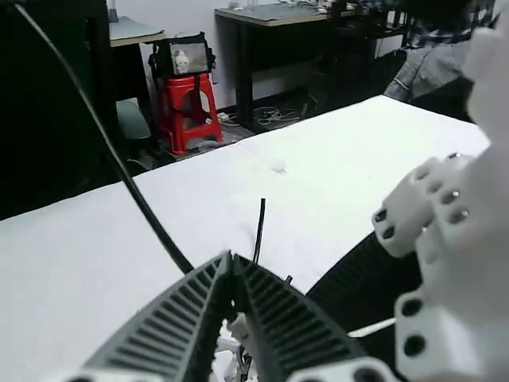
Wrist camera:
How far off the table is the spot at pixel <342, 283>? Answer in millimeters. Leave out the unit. 166
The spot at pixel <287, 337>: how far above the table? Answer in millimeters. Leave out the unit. 192
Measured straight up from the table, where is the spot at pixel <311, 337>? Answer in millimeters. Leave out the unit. 192
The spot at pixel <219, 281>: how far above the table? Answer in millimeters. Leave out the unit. 188
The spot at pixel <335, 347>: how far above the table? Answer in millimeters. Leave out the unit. 193
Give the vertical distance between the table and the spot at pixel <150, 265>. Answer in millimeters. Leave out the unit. 0
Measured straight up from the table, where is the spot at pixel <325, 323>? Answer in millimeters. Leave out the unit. 191
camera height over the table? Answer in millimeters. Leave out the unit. 271
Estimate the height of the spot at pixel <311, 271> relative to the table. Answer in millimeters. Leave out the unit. 0
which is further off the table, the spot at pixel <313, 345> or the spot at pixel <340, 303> spot at pixel <313, 345>
